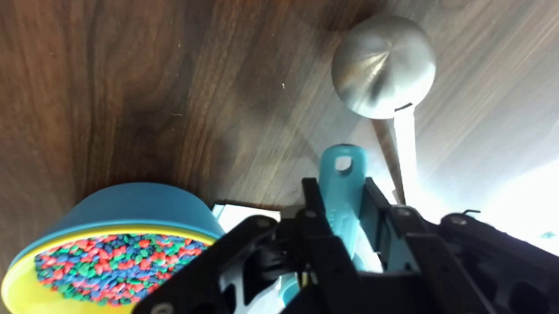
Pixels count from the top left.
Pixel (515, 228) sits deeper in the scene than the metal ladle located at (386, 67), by 12 in.
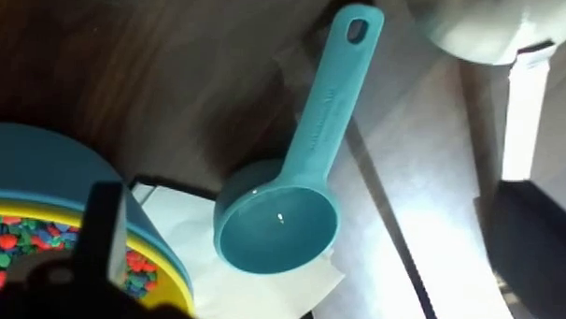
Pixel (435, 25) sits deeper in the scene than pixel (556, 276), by 4 in.
